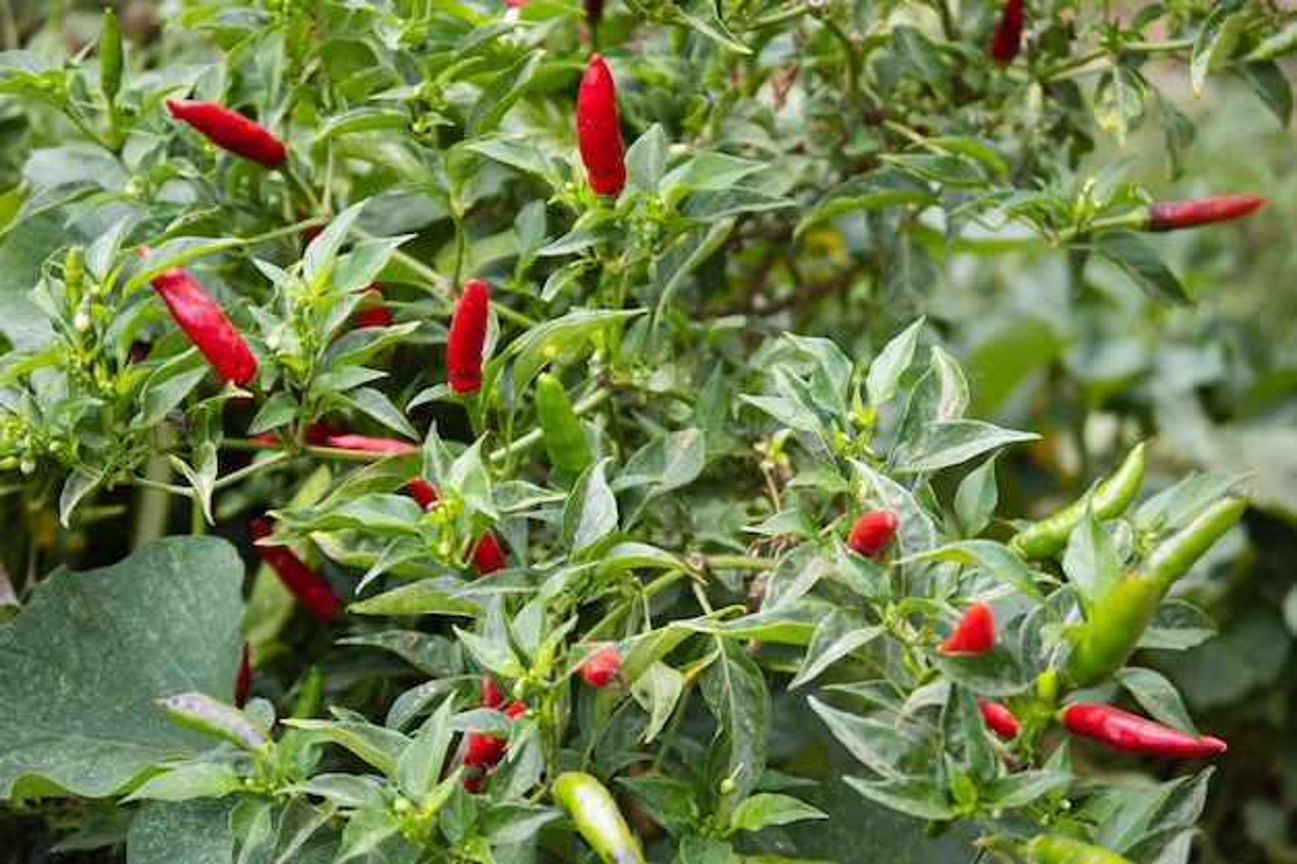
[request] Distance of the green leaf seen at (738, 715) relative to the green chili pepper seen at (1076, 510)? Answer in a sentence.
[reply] Measured point to point, the green chili pepper seen at (1076, 510) and the green leaf seen at (738, 715) are 124 mm apart.
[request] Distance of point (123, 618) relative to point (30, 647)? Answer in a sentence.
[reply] Measured point to point, point (30, 647) and point (123, 618) are 41 mm apart.
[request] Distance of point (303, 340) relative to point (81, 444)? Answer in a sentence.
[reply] Measured point to point, point (81, 444) and point (303, 340) are 90 mm apart.
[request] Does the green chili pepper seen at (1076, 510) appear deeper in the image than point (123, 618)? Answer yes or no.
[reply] No
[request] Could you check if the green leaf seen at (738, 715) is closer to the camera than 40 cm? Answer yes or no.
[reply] No
